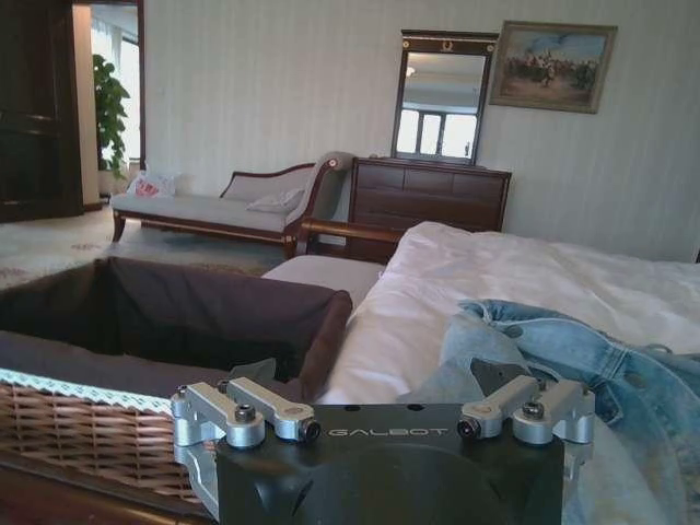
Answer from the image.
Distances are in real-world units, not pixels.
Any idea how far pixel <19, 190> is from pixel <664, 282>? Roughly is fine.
4.7 meters
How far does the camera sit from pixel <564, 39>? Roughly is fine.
3.2 meters
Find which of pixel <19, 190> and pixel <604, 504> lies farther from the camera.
pixel <19, 190>
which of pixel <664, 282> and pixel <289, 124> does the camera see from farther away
pixel <289, 124>
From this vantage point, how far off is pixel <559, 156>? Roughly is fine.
3.4 meters
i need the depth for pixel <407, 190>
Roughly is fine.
3.2 meters
